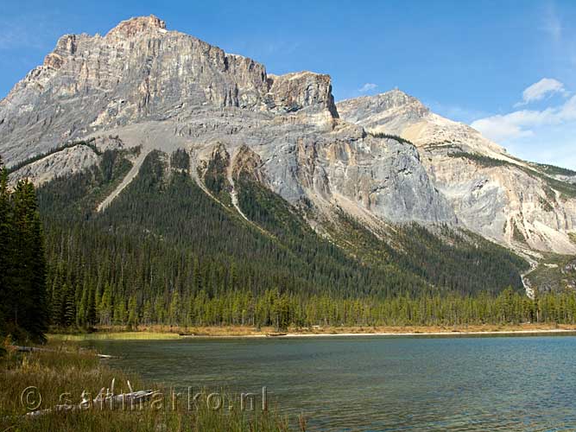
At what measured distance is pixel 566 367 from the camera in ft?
200

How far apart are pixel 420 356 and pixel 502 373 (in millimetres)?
22867

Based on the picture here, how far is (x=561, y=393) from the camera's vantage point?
42657 mm

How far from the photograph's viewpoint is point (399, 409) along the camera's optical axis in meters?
35.4

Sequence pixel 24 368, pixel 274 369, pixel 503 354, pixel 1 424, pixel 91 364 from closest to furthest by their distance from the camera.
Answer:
pixel 1 424
pixel 24 368
pixel 91 364
pixel 274 369
pixel 503 354

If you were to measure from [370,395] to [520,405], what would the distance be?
10.3 metres

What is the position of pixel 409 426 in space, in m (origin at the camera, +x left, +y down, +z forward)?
(-6.71, 11.59, 30.33)

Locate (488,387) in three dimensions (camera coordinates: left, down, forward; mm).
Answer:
(-16775, 14348, 45992)

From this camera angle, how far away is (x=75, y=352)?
5011cm

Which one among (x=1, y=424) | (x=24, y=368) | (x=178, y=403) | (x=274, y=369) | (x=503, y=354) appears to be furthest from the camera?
(x=503, y=354)

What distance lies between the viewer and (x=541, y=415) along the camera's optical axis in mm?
34159

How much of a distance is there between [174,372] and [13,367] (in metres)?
23.0

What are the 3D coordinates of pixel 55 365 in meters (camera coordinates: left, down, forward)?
(14.62, 9.44, 34.93)

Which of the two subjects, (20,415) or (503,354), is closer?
(20,415)

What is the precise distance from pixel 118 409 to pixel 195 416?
122 inches

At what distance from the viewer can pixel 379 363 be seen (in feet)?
222

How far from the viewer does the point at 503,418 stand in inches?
1298

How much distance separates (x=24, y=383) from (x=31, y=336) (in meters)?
37.3

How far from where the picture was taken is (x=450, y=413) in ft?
113

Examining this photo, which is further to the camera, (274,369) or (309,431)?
(274,369)

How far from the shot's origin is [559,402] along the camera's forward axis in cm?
3878

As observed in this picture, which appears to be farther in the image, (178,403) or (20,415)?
(178,403)

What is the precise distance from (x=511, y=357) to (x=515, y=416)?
44.8 metres
